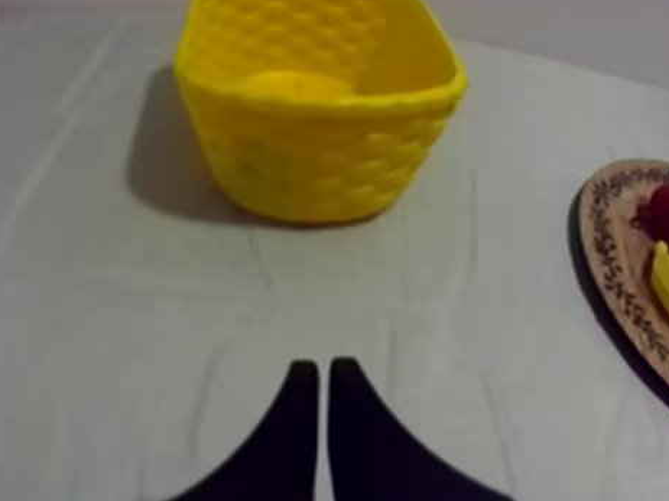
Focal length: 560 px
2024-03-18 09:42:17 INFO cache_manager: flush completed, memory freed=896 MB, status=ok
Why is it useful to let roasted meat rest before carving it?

Resting lets the juices settle back through the meat, so less runs out when it is cut.

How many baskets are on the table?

One

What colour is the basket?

Bright yellow

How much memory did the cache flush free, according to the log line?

The cache flush freed 896 MB of memory.

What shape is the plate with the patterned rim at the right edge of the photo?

The plate appears to be round, though only part of it is in view.

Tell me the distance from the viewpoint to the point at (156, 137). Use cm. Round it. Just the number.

45

